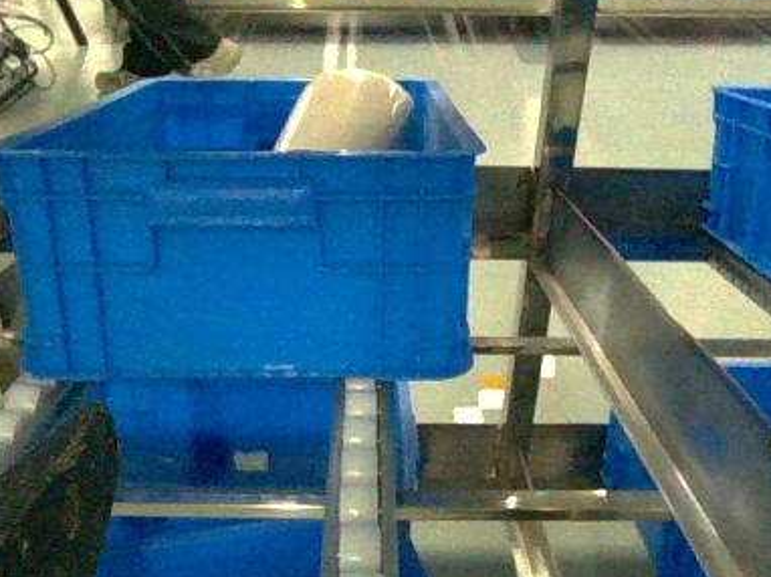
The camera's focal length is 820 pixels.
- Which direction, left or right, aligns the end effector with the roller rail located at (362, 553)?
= left
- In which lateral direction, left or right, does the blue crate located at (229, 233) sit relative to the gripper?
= left
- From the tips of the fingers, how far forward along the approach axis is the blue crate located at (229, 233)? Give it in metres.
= 0.39
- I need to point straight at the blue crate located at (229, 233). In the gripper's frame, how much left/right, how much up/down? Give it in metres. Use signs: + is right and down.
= (-0.11, 0.19)
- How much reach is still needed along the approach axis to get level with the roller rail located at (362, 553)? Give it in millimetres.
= 215
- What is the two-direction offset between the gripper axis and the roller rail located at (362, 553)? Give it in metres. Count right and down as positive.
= (-0.02, 0.29)
